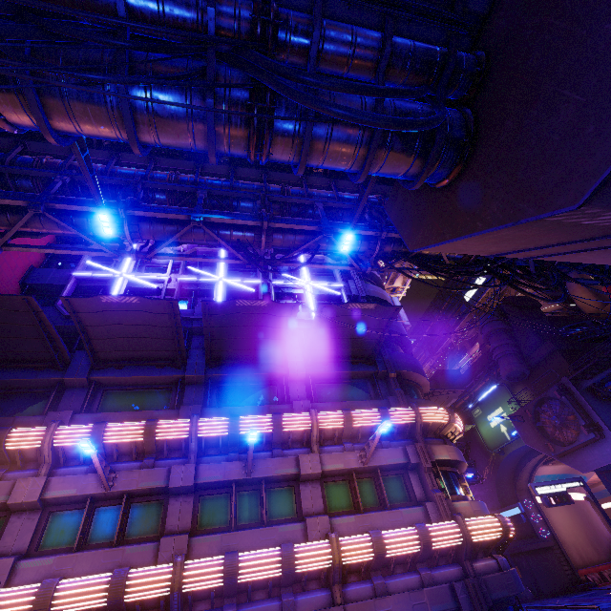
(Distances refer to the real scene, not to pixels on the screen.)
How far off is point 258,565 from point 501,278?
15.0 meters

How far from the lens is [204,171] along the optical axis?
1447cm

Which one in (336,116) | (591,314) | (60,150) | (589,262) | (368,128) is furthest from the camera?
(591,314)

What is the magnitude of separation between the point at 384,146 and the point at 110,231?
8.76 metres

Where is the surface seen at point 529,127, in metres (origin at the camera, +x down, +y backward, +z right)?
(-3.40, -5.83, 4.27)

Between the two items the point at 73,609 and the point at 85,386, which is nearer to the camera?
the point at 73,609

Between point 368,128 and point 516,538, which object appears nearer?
point 368,128

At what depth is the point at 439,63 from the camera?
6.72m

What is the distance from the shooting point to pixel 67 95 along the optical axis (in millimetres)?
5539

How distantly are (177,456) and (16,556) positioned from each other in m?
5.06

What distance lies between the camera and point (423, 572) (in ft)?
36.7

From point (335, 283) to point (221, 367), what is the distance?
373 inches

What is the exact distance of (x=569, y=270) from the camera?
16.2m

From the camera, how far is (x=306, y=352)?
52.7 feet

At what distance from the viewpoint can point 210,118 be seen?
235 inches

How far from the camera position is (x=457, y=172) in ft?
24.9

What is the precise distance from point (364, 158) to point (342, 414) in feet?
36.0

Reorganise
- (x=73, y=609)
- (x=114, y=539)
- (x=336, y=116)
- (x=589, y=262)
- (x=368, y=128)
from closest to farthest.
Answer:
(x=336, y=116), (x=368, y=128), (x=73, y=609), (x=114, y=539), (x=589, y=262)

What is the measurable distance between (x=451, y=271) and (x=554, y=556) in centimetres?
3978

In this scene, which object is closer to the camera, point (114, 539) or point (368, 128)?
point (368, 128)

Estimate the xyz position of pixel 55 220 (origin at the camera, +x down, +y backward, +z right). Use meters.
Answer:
(-2.91, -10.42, -8.52)

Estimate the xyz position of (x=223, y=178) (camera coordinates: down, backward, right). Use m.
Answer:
(-6.20, -14.85, -3.97)

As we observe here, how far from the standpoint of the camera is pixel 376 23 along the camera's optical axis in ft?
22.3
